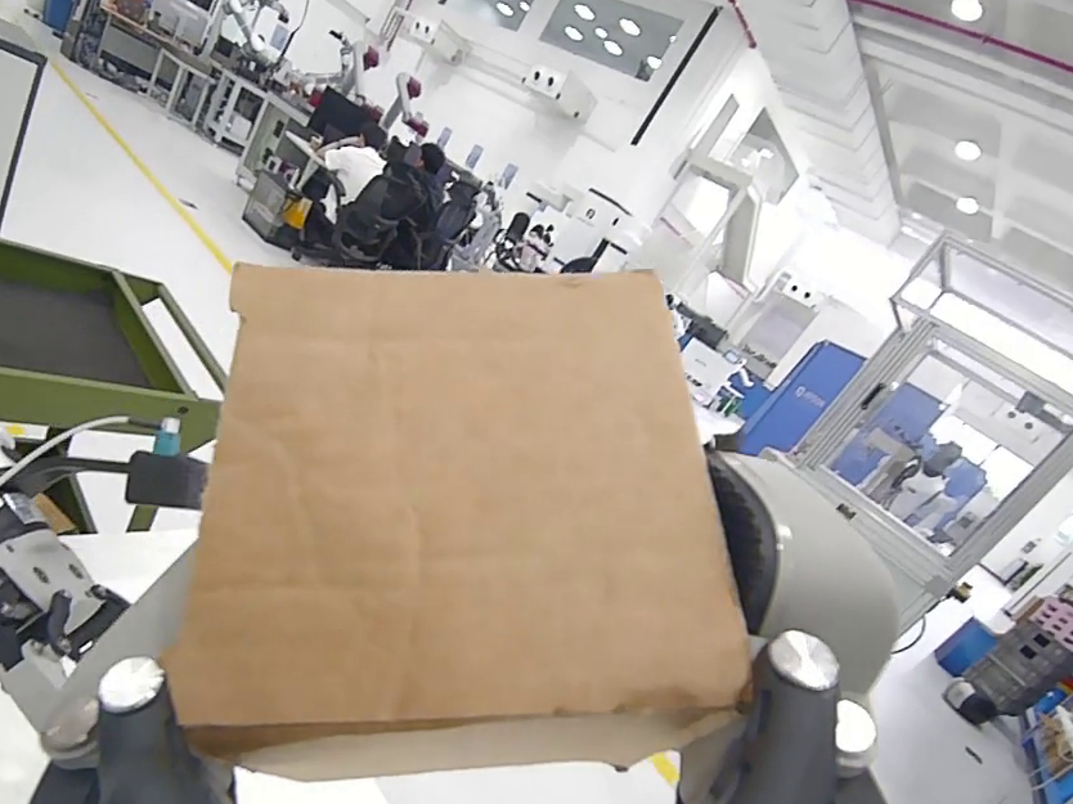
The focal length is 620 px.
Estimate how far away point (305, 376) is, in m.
0.101
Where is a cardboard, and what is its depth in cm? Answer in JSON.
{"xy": [461, 549], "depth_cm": 8.7}
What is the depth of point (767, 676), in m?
0.075
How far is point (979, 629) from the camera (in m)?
4.474
